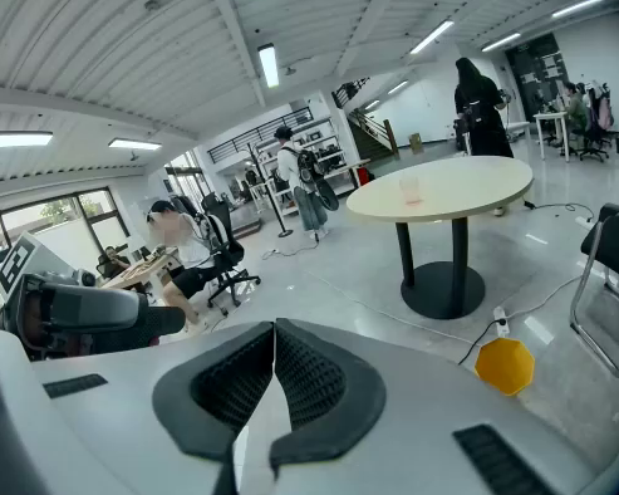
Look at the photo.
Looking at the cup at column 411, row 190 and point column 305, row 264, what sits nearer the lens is the cup at column 411, row 190.
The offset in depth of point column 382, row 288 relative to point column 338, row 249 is -2.7 ft.
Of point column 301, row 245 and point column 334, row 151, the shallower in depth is point column 301, row 245.
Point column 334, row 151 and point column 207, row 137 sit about 10.8 ft from each other.
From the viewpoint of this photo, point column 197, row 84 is 6.5 ft away.
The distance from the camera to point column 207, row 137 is 12.8 ft.
